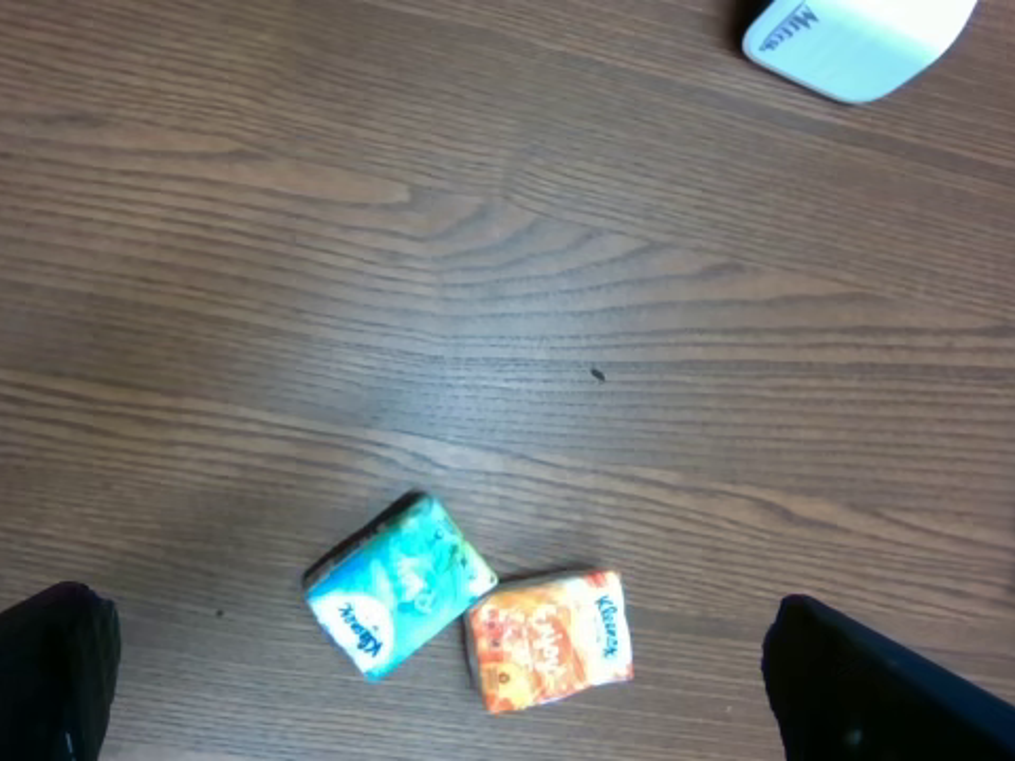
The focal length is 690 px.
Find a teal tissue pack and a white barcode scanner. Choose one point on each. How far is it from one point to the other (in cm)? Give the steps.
Teal tissue pack: pixel (404, 580), depth ≈ 31.0 cm
White barcode scanner: pixel (846, 45), depth ≈ 34.3 cm
Offset across the image ≈ 34.1 cm
Depth offset = 34.3 - 31.0 = 3.3 cm
Straight-line distance = √(offset across the image² + depth offset²) = √(34.1² + 3.3²) = 34.3 cm
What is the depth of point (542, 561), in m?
0.350
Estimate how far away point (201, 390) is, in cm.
32.4
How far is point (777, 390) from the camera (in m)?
0.375
